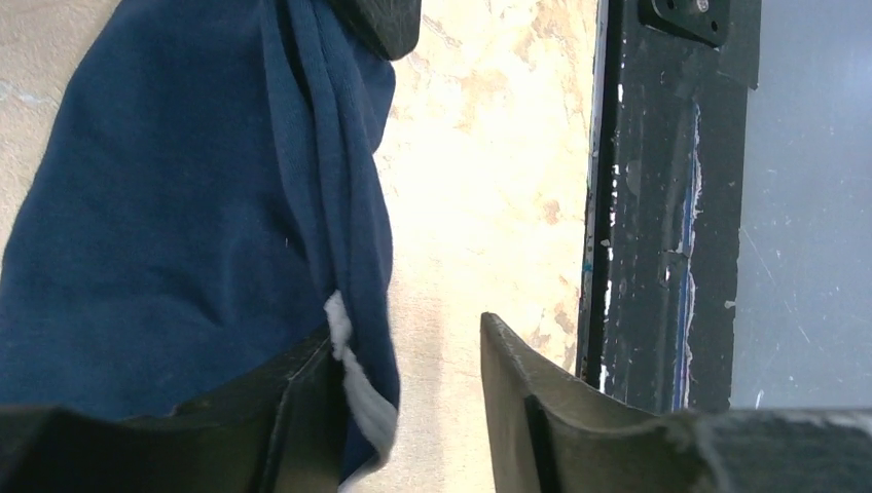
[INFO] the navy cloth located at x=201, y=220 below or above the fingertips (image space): Above
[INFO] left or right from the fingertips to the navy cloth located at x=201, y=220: Left
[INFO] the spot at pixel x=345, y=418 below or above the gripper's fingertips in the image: Below
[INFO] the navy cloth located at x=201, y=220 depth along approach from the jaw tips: 1 in
